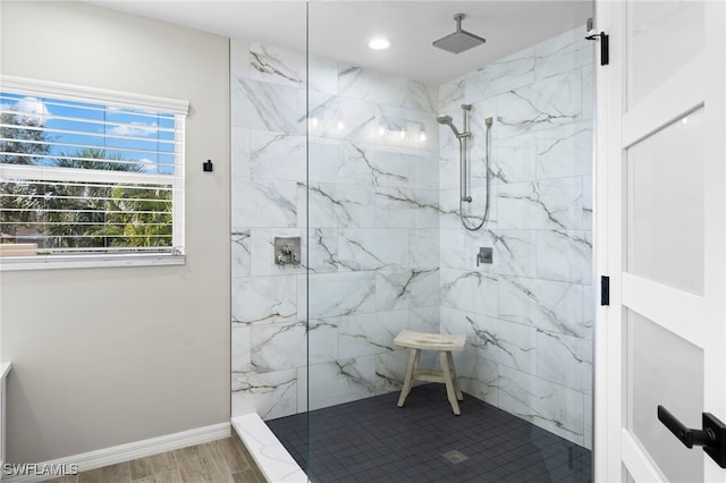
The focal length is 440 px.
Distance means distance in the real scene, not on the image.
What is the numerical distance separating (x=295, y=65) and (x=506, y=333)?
223 cm

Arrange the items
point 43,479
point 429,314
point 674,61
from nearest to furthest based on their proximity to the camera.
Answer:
1. point 674,61
2. point 429,314
3. point 43,479

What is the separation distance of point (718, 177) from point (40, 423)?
2.91 meters

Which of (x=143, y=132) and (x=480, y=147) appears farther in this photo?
(x=143, y=132)

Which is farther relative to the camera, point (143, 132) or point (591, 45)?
point (143, 132)

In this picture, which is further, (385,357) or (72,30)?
(72,30)

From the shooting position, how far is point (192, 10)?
2.41 metres

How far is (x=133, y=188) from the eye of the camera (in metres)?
2.51

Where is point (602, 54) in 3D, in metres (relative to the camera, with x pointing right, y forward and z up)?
(0.75, 1.37, 0.58)

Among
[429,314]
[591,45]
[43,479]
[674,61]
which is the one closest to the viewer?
[674,61]

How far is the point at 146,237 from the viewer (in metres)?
2.55

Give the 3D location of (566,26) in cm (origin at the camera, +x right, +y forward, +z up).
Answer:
(69, 149, 73)

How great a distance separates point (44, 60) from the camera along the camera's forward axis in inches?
89.0

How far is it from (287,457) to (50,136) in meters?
2.09

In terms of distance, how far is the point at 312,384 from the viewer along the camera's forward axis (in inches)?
80.0

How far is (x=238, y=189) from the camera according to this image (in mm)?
2779

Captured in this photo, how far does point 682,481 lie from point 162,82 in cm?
284

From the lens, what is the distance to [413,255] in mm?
1830

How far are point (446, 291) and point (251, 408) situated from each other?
1.74 metres

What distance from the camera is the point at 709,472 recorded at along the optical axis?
0.74m

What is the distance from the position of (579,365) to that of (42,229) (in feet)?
8.44

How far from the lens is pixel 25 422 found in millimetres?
2227

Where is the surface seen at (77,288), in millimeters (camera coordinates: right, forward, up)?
(-1525, 2344, -252)
